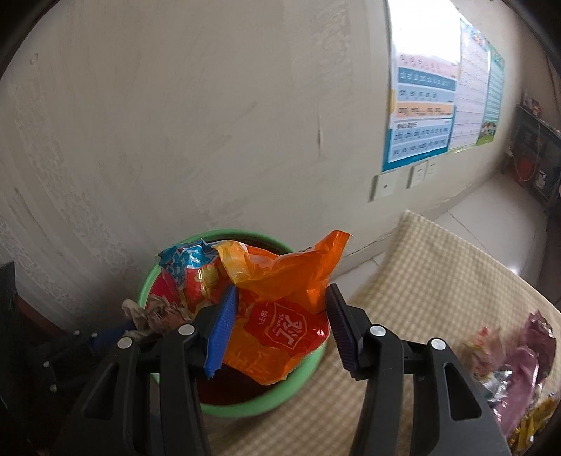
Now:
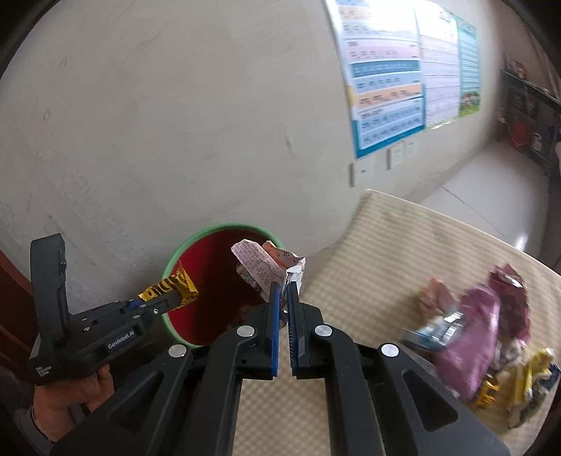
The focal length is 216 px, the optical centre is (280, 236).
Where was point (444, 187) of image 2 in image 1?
[450, 212]
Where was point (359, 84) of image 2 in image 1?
[402, 91]
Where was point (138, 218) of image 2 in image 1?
[118, 205]
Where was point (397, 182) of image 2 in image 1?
[411, 202]
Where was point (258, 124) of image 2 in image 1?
[290, 109]
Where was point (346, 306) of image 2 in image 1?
hidden
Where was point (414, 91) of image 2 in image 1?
[447, 111]
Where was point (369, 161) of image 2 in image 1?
[392, 176]
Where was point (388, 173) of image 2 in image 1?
[406, 192]
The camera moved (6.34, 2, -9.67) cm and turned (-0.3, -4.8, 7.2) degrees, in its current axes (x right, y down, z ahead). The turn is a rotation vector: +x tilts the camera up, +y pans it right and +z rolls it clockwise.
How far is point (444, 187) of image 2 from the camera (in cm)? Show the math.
Same point in image 1: (450, 212)
Lens distortion: too large to triangulate
Estimated depth ≈ 91.4 cm
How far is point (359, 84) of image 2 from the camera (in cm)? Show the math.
Same point in image 1: (402, 91)
Lens distortion: too large to triangulate
Estimated depth ≈ 43.0 cm
